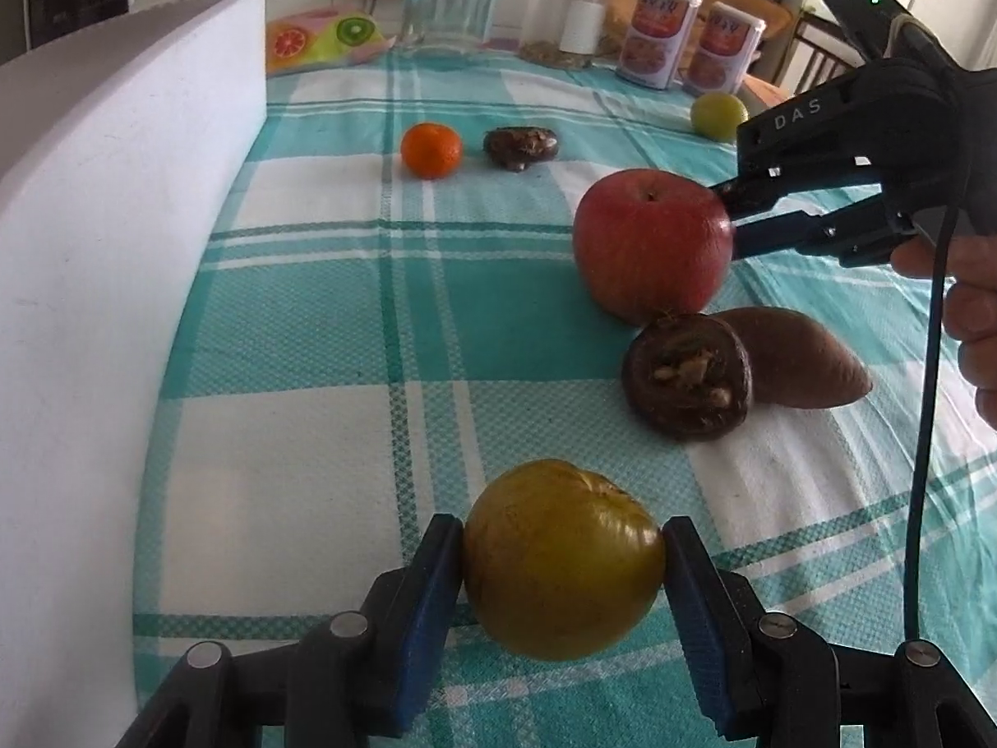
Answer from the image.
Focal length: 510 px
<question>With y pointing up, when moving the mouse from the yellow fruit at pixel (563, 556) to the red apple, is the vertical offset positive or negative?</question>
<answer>positive</answer>
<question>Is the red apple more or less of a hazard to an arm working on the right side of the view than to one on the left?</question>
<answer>more</answer>
